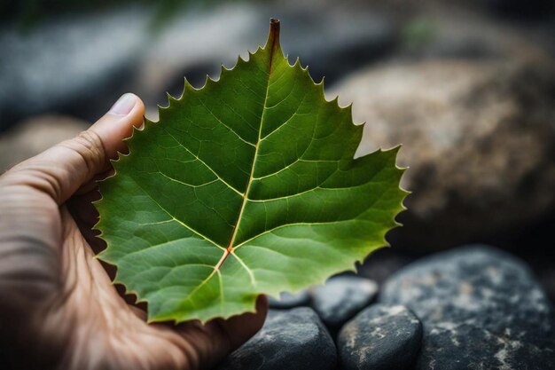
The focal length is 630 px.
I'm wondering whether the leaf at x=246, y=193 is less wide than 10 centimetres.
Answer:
No
